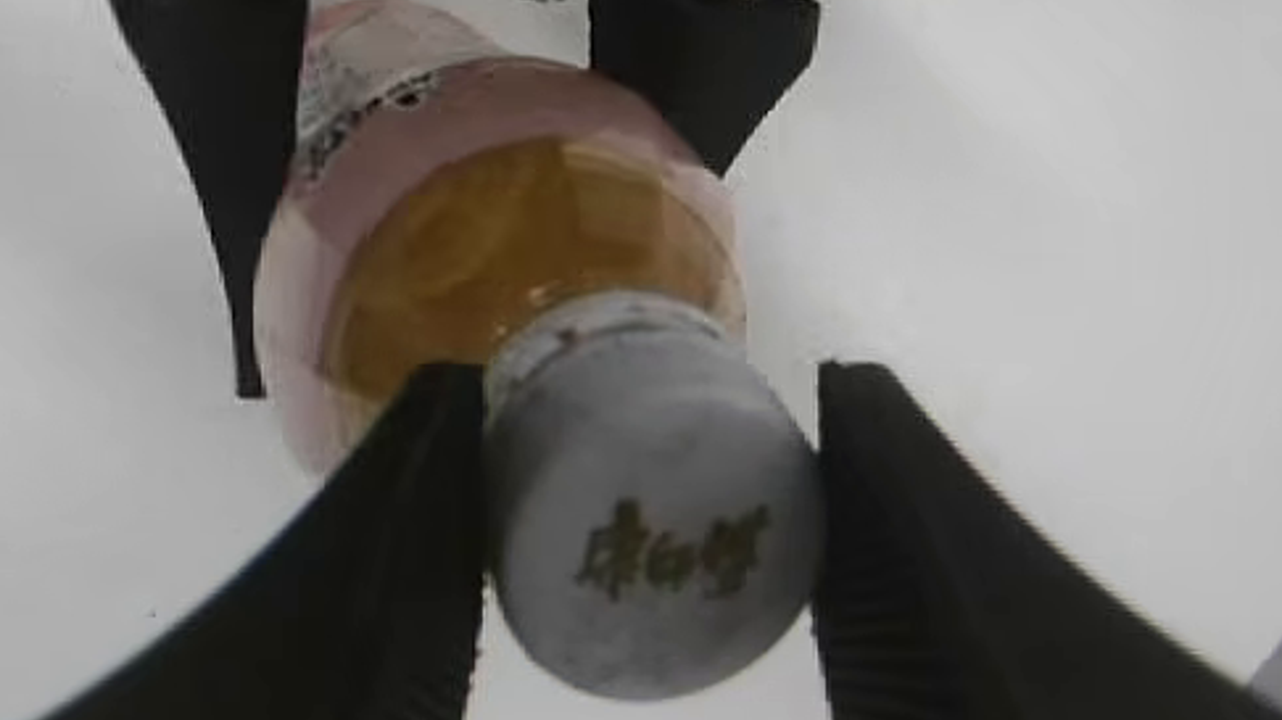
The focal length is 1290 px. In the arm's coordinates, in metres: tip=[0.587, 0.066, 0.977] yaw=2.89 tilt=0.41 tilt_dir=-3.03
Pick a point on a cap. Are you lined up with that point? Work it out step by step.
Cap: at (652, 476)
Where the gripper would land: (656, 460)
Gap right in the image ≈ -0.006 m
Gap up in the image ≈ 0.007 m
Image right, in the arm's axes = (cos(yaw), sin(yaw)) = (cos(2.89), sin(2.89)) = (-0.969, 0.249)
Image up, in the arm's axes = (-sin(yaw), cos(yaw)) = (-0.249, -0.969)
Move = gap right * image right + gap up * image up = -0.006 * (-0.969, 0.249) + 0.007 * (-0.249, -0.969) = (0.004, -0.008) m
Goal = tip + move = (0.587, 0.066) + (0.004, -0.008) = (0.591, 0.058) m
Distance to move = sqrt(0.004^2 + (-0.008)^2) = 0.009 m
Lined up (within 0.02 m)? 0.009 < 0.02, so yes
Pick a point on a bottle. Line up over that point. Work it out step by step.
Bottle: at (489, 209)
Where the gripper would land: (656, 460)
Gap right in the image ≈ -0.006 m
Gap up in the image ≈ 0.017 m
Image right, in the arm's axes = (cos(yaw), sin(yaw)) = (cos(2.89), sin(2.89)) = (-0.969, 0.249)
Image up, in the arm's axes = (-sin(yaw), cos(yaw)) = (-0.249, -0.969)
Move = gap right * image right + gap up * image up = -0.006 * (-0.969, 0.249) + 0.017 * (-0.249, -0.969) = (0.002, -0.018) m
Goal = tip + move = (0.587, 0.066) + (0.002, -0.018) = (0.589, 0.048) m
Distance to move = sqrt(0.002^2 + (-0.018)^2) = 0.018 m
Lined up before moving (within 0.02 m)? 0.018 < 0.02, so yes
